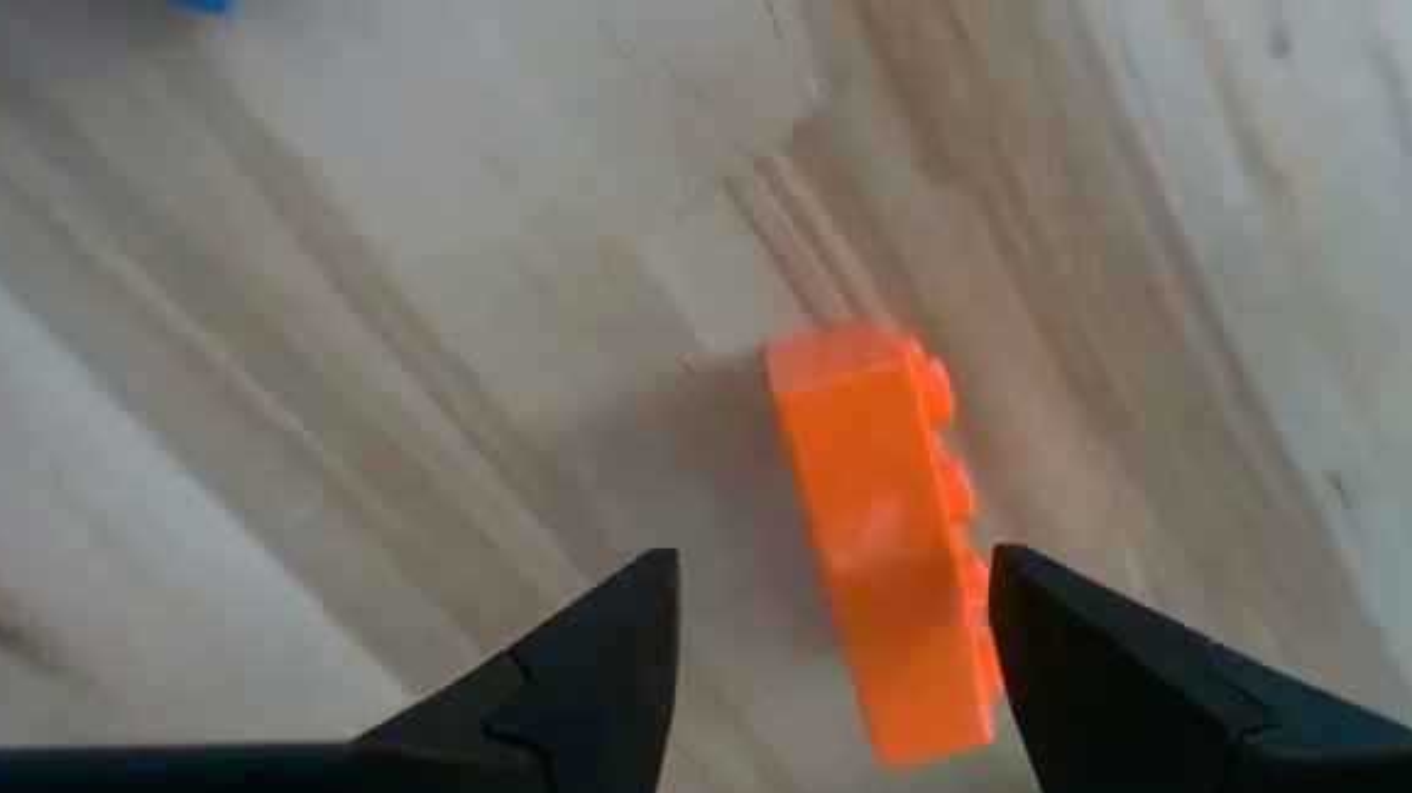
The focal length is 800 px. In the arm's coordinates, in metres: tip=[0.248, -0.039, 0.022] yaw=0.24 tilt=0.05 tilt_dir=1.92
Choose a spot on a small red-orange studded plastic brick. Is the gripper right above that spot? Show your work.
Small red-orange studded plastic brick: pixel (865, 400)
Where the gripper would land: (844, 573)
Gap right in the picture ≈ 0.002 m
Gap up in the picture ≈ 0.024 m
Picture right, in the arm's axes = (cos(yaw), sin(yaw)) = (cos(0.24), sin(0.24)) = (0.971, 0.238)
Picture up, in the arm's axes = (-sin(yaw), cos(yaw)) = (-0.238, 0.971)
Move = gap right × picture right + gap up × picture up = 0.002 × (0.971, 0.238) + 0.024 × (-0.238, 0.971) = (-0.004, 0.024) m
New position = tip + move = (0.248, -0.039) + (-0.004, 0.024) = (0.244, -0.015) m
Distance to move = √((-0.004)² + 0.024²) = 0.024 m
Lined up (within 0.02 m)? 0.024 ≥ 0.02, so no
